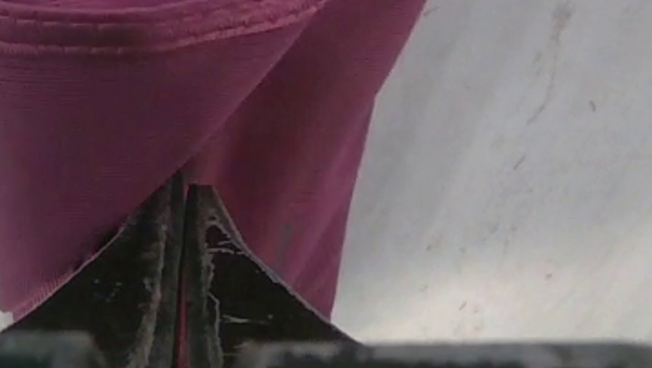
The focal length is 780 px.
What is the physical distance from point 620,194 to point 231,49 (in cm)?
27.8

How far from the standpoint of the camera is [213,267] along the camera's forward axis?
9.9 centimetres

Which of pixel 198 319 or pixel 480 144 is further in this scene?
pixel 480 144

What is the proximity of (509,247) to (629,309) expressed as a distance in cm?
18.6

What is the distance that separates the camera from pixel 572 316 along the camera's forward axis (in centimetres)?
40.0

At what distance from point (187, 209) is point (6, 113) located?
0.033 metres

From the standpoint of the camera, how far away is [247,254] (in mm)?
105

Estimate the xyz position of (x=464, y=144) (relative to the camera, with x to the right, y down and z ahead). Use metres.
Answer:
(0.039, -0.012, 0.238)

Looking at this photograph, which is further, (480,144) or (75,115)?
(480,144)

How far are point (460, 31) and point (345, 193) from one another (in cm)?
5.2

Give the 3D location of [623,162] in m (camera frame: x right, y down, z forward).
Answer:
(0.116, -0.010, 0.335)

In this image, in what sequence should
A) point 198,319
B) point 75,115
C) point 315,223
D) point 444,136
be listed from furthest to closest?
point 444,136
point 315,223
point 75,115
point 198,319

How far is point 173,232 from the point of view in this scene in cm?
11.3

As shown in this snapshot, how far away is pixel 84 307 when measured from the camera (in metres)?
0.084

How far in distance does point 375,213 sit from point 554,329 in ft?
0.652

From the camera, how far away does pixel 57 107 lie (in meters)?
0.105

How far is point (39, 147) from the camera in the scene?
0.110 meters

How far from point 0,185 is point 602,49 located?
8.22 inches

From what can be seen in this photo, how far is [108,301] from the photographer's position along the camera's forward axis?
8.6 cm

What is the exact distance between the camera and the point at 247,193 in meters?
0.158

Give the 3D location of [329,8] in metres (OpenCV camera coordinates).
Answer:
(0.000, -0.031, 0.138)

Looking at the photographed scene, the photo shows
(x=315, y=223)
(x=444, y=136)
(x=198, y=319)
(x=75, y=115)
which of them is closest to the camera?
(x=198, y=319)
